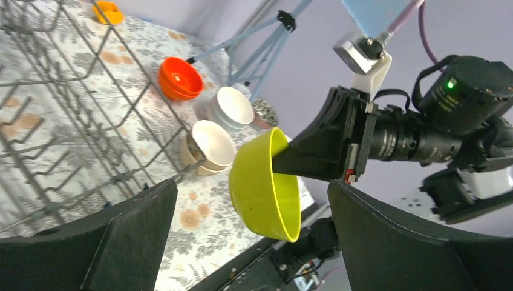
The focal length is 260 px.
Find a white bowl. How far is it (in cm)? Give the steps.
Location: (234, 105)
Endpoints: (217, 93), (251, 121)
Size in pixels = √((251 - 217)² + (121 - 93)²) = 44 px
True size ≈ 11.5 cm
Depth = focal length × true size / size in pixels = 260 × 11.5 / 44 = 68.0 cm
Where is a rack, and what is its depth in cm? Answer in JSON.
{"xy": [75, 168], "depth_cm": 41.6}
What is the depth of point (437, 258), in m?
0.061
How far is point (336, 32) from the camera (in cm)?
81.1
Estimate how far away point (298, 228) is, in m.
0.272
